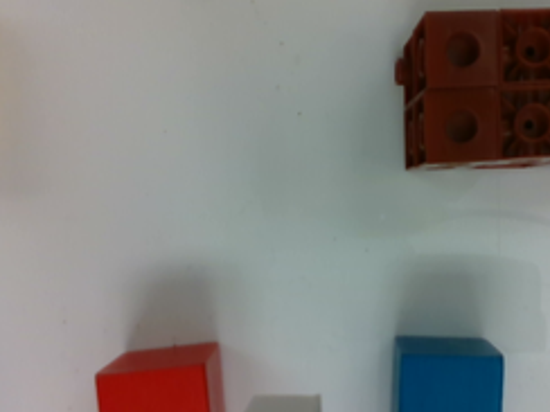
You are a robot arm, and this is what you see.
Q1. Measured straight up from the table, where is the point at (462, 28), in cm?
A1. It's 3.8 cm up.

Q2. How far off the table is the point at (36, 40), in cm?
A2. Its height is 0.0 cm.

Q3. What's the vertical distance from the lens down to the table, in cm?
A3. The camera is at 21.2 cm.

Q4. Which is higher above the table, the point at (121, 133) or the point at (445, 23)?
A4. It's the point at (445, 23).

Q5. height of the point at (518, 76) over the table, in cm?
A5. Its height is 3.2 cm.

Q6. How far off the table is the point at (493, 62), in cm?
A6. It's 3.8 cm up.

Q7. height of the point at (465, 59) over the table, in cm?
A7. It's 3.5 cm up.

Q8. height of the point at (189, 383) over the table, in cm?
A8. Its height is 2.8 cm.

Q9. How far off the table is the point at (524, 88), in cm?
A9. Its height is 3.8 cm.

